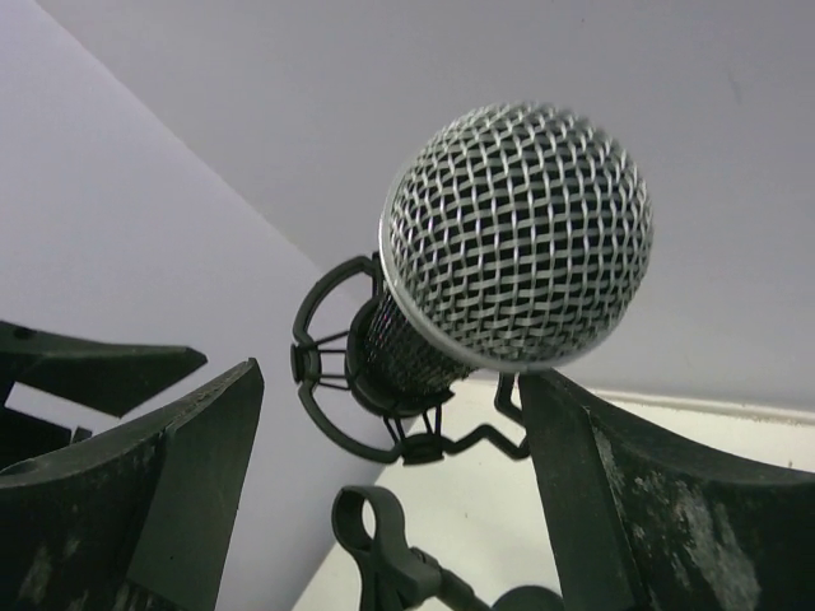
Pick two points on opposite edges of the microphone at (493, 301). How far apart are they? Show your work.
Actual size ≈ 4.4 cm
Edges: (380, 223), (574, 358)
Size in pixels = √((574 − 380)² + (358 − 223)²) = 236 px
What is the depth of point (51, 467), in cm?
7.6
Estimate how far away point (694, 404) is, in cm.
53.9
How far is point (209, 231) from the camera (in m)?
0.758
